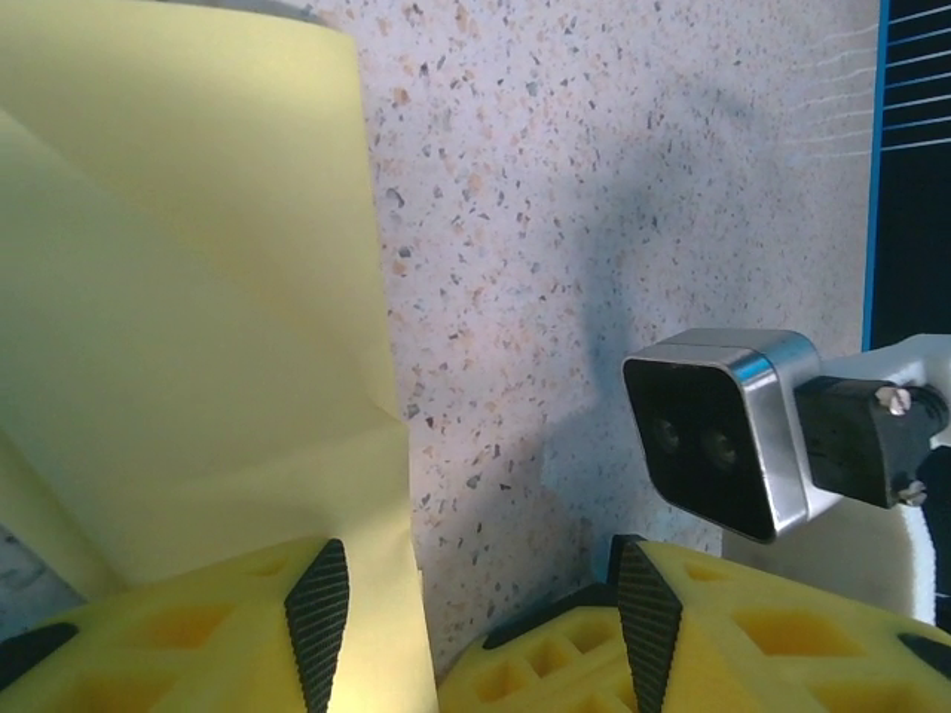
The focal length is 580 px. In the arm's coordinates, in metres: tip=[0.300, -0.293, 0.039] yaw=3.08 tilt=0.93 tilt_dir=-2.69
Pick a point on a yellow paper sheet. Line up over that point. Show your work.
Yellow paper sheet: pixel (199, 392)
Spot straight below the gripper: (380, 529)
Offset right in the image: about -0.034 m
Offset up in the image: about 0.030 m
Image right, in the arm's axes = (cos(yaw), sin(yaw)) = (cos(3.08), sin(3.08)) = (-0.998, 0.062)
Image up, in the arm's axes = (-sin(yaw), cos(yaw)) = (-0.062, -0.998)
Move = offset right * image right + offset up * image up = -0.034 * (-0.998, 0.062) + 0.030 * (-0.062, -0.998) = (0.032, -0.032) m
New position = tip + move = (0.300, -0.293) + (0.032, -0.032) = (0.332, -0.325) m
Length of the move = sqrt(0.032^2 + (-0.032)^2) = 0.045 m
Lined up to begin with (within 0.02 m)? 0.045 >= 0.02, so no
